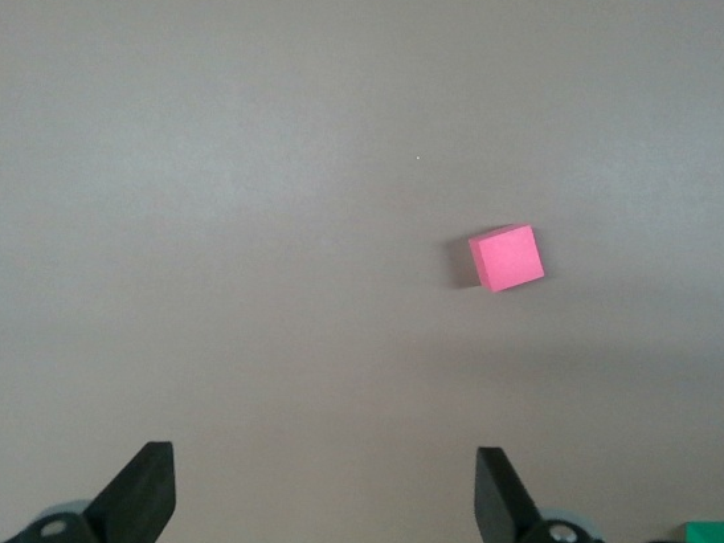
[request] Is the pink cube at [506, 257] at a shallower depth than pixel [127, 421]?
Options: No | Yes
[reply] Yes
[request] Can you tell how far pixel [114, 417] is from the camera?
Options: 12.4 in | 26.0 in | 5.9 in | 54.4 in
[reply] 26.0 in
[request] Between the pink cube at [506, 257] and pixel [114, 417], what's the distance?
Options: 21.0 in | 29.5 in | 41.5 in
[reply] 21.0 in
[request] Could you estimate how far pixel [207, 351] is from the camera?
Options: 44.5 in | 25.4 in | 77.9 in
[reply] 25.4 in
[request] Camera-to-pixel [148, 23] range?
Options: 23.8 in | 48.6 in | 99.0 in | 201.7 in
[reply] 23.8 in
